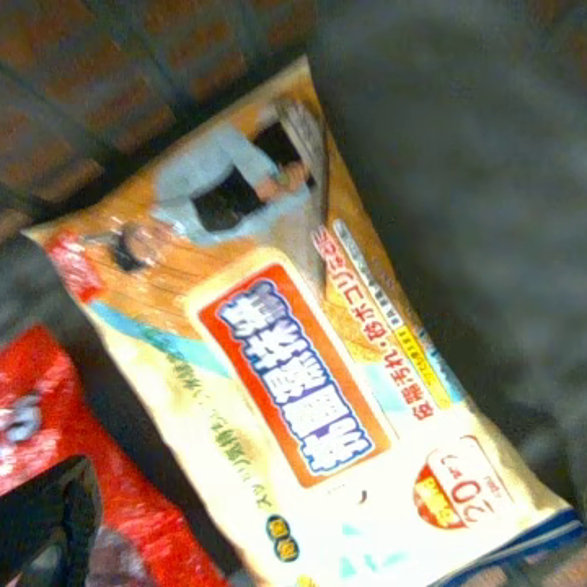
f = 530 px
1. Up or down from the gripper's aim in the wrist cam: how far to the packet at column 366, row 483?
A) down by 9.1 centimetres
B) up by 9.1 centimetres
A
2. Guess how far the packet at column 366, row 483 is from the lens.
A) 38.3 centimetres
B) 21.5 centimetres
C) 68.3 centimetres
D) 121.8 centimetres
B
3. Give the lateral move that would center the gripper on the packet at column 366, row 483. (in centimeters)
Right by 0.8 centimetres
